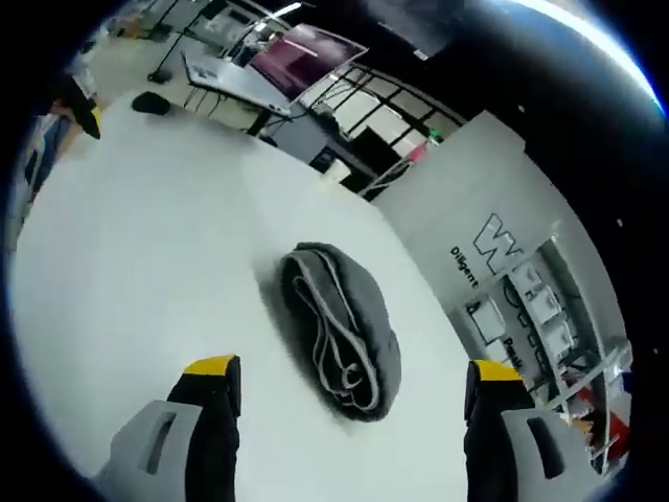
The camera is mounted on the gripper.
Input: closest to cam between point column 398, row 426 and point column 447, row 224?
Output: Point column 398, row 426 is nearer.
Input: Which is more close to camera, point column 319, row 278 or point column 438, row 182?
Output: Point column 319, row 278 is nearer the lens.
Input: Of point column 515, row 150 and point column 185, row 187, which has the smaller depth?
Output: Point column 185, row 187, by the look of it.
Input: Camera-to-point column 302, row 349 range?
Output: Point column 302, row 349 sits about 260 mm away.
